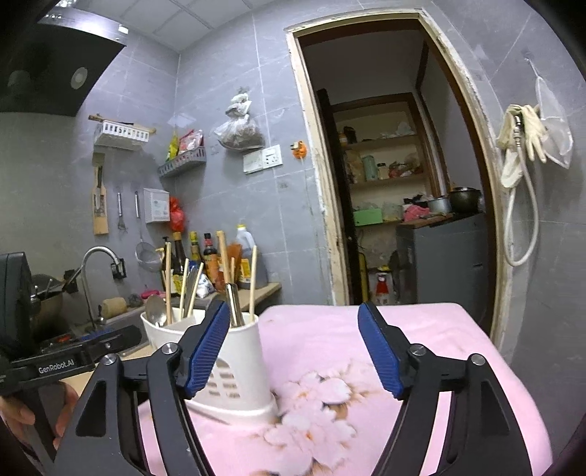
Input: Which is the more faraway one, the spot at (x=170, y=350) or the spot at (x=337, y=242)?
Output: spot at (x=337, y=242)
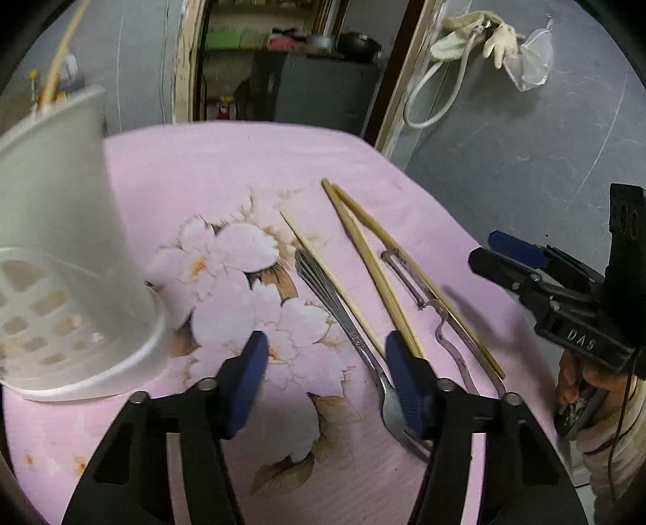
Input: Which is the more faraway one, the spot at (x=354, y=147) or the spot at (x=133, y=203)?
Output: spot at (x=354, y=147)
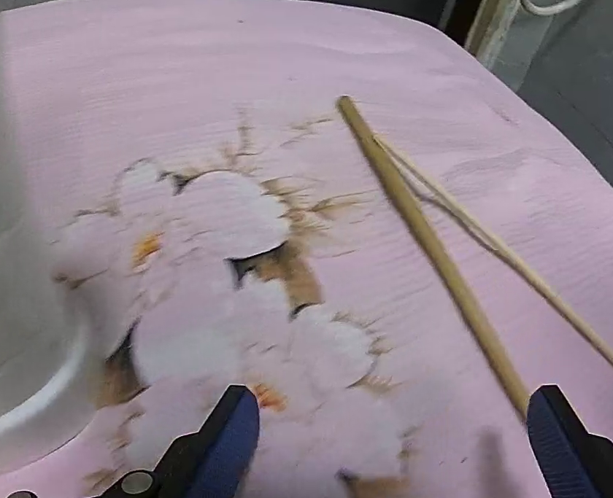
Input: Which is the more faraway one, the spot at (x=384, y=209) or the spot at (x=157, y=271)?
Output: spot at (x=384, y=209)
